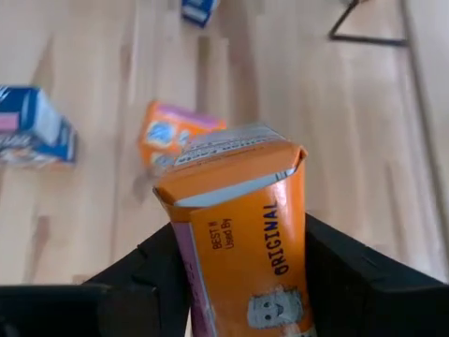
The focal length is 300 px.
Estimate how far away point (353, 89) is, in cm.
44.9
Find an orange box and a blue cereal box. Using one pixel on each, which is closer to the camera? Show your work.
Orange box: pixel (231, 186), depth ≈ 6.9 cm
Blue cereal box: pixel (199, 17), depth ≈ 42.1 cm
Compare the depths: 6.9 < 42.1
Answer: orange box
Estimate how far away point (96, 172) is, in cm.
36.6
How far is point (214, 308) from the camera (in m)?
0.075
